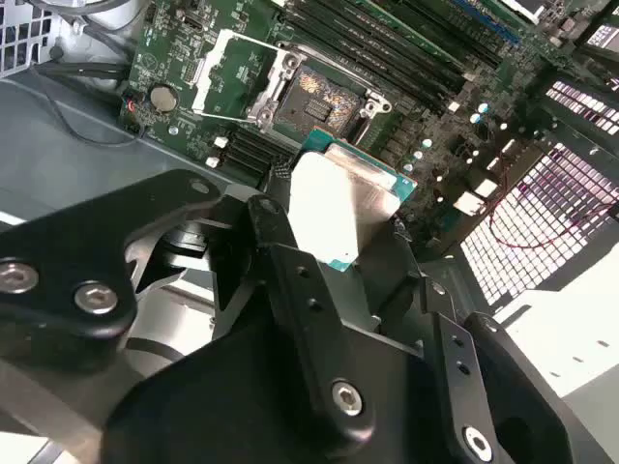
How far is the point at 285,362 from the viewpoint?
6.9 cm

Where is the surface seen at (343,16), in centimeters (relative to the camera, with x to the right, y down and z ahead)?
(2.6, -15.1, 26.9)

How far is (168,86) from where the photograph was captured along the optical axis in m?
0.30

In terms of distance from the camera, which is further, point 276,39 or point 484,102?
point 484,102

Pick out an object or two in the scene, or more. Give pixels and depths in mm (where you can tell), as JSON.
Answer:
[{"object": "chip", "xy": [338, 203], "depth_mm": 147}, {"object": "mesh panel", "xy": [571, 193]}]

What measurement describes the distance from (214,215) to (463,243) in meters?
0.28

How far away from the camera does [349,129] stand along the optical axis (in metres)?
0.32

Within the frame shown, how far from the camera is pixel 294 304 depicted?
0.245ft

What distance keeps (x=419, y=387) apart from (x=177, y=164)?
0.960 feet

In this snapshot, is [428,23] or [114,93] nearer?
[428,23]

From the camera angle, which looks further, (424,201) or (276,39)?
(424,201)

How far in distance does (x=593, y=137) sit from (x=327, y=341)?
0.26 metres

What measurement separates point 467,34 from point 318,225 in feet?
0.71

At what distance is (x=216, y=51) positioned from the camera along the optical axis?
24.3cm

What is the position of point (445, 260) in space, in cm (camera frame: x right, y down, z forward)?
(12.1, 2.7, 33.7)

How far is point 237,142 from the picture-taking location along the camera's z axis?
1.065 ft

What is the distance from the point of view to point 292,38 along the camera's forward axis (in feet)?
0.92

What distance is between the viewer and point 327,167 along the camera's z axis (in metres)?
0.14
